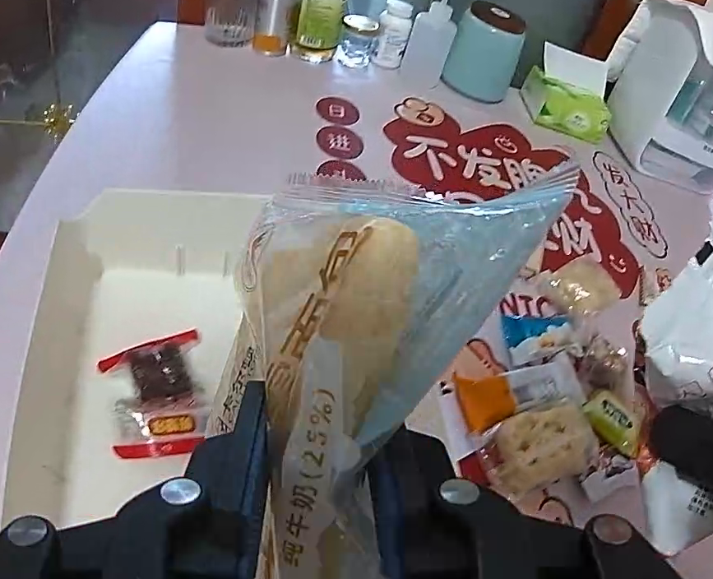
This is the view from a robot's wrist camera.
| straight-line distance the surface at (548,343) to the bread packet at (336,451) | 38.4 centimetres |
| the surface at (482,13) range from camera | 63.1 centimetres |
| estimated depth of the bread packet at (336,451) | 8.5 centimetres |
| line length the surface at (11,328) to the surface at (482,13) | 69.1 centimetres |
